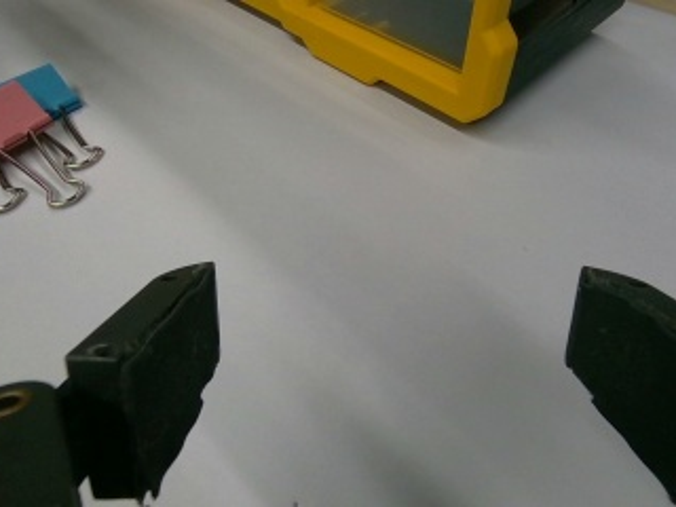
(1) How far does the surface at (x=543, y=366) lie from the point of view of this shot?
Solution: 6.4 in.
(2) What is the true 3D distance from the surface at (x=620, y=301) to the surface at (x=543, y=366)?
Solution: 3.6 in.
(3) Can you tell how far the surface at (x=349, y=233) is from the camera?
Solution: 8.0 in.
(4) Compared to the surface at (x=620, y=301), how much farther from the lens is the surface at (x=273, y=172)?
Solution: 5.9 in.
